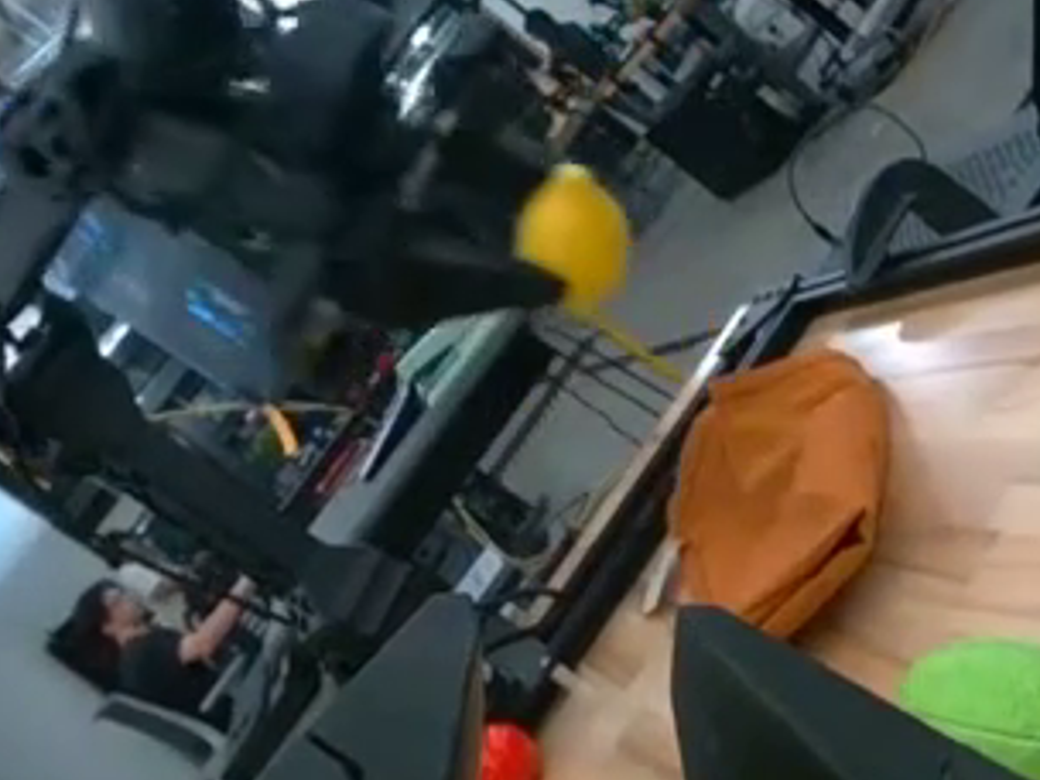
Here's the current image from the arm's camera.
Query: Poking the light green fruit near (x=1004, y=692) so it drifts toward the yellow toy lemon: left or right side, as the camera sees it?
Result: Right.
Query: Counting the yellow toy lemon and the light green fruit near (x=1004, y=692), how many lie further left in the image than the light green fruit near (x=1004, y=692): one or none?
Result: One.
